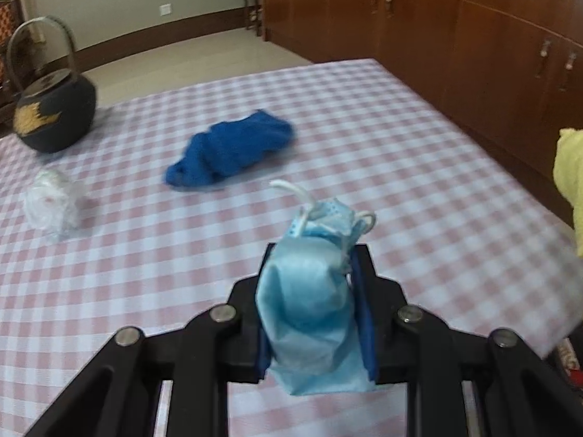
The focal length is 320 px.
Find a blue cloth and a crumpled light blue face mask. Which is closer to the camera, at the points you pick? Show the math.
Blue cloth: at (231, 149), depth ~ 28.4 cm
Crumpled light blue face mask: at (309, 302), depth ~ 7.9 cm
Depths: 7.9 < 28.4
Closer: crumpled light blue face mask
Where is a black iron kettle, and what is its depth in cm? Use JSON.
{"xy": [51, 109], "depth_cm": 30.2}
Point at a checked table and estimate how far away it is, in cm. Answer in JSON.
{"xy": [428, 183], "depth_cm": 30.1}
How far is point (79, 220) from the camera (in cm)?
25.6
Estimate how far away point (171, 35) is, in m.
2.224
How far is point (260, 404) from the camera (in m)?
0.149
